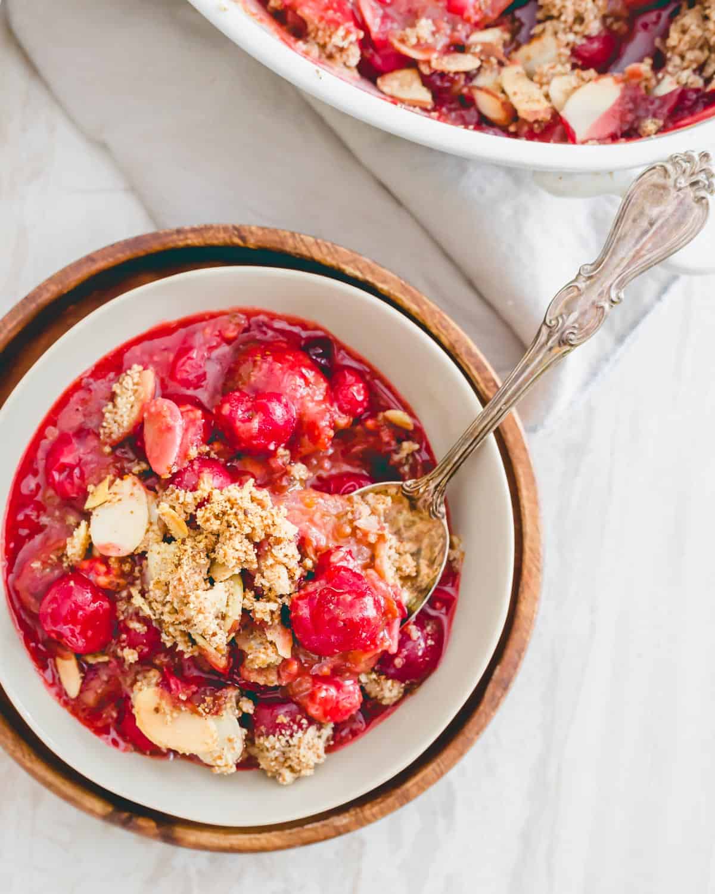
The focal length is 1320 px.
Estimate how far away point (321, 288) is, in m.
0.33
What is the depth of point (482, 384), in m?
0.33
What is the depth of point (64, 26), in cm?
37.2
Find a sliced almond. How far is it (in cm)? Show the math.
Pixel: (189, 729)
Edge pixels: (131, 701), (241, 753)
Size in pixels = √((241 - 131)² + (753 - 701)²) = 122 px
True size ≈ 3.0 cm
Distance = focal length × true size / size in pixels = 1320 × 3.0 / 122 = 32.5 cm
